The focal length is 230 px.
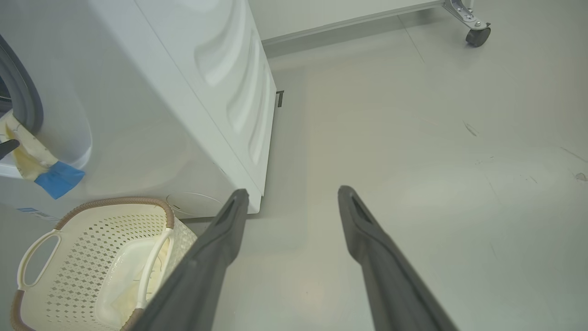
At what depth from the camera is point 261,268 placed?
0.43 m

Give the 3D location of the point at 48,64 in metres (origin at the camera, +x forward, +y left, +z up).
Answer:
(0.209, 0.240, 0.097)

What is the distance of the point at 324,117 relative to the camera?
60.7cm

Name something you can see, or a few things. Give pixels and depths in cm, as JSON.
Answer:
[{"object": "big white front-loading washing machine", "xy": [152, 91], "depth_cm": 23.5}]

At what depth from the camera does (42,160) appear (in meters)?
0.30

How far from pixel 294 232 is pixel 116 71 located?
0.37 metres

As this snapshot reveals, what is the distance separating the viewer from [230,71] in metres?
0.39

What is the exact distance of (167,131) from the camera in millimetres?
279

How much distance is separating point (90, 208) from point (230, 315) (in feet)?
1.09

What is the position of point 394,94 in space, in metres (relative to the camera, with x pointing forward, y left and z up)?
(0.596, -0.271, 0.181)

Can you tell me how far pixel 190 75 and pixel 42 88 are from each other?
0.534 ft

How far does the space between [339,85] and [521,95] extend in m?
0.44

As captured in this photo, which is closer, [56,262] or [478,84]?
[56,262]

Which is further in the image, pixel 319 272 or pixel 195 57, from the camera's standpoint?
pixel 319 272

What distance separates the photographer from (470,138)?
1.552 ft

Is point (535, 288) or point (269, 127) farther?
point (269, 127)

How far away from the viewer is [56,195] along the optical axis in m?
0.33

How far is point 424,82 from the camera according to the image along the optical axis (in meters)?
0.60
